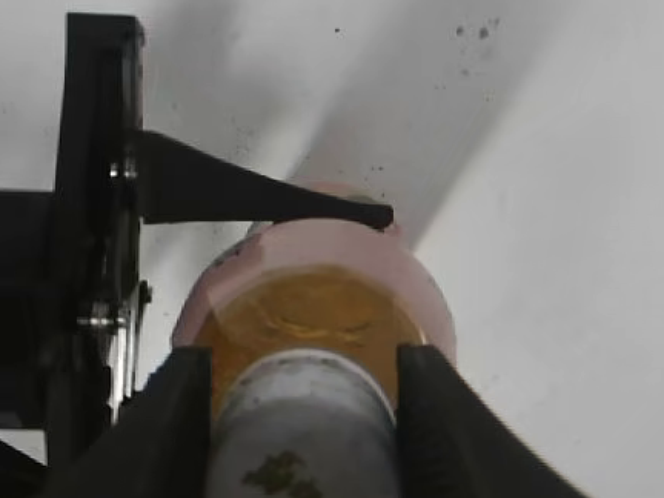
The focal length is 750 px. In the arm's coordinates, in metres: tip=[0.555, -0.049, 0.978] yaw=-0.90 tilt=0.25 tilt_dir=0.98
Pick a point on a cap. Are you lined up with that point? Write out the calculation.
Cap: at (300, 471)
Where the gripper would land: (307, 403)
Offset right in the image ~ -0.001 m
Offset up in the image ~ -0.004 m
Image right, in the arm's axes = (cos(yaw), sin(yaw)) = (cos(-0.90), sin(-0.90)) = (0.622, -0.783)
Image up, in the arm's axes = (-sin(yaw), cos(yaw)) = (0.783, 0.622)
Move = offset right * image right + offset up * image up = -0.001 * (0.622, -0.783) + (-0.004) * (0.783, 0.622) = (-0.004, -0.002) m
Goal = tip + move = (0.555, -0.049) + (-0.004, -0.002) = (0.551, -0.051) m
Length of the move = sqrt((-0.004)**2 + (-0.002)**2) = 0.004 m
Lined up (within 0.02 m)? 0.004 < 0.02, so yes
